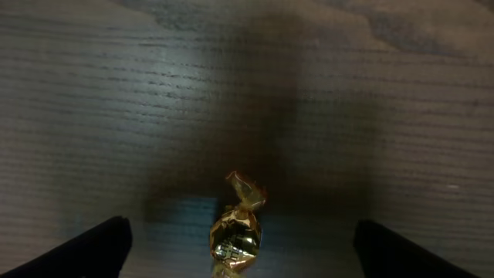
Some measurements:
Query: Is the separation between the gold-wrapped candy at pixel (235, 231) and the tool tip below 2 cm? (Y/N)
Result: Y.
